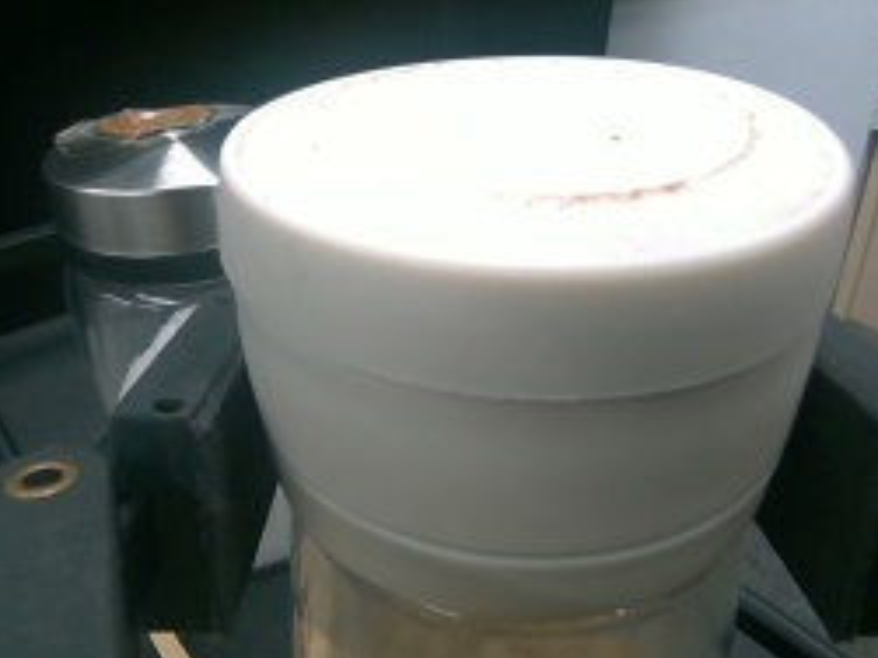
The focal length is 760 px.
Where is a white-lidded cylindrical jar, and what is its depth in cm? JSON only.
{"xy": [533, 236], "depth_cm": 5.8}
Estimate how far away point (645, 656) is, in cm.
7.6
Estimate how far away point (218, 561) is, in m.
0.078
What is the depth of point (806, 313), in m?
0.064
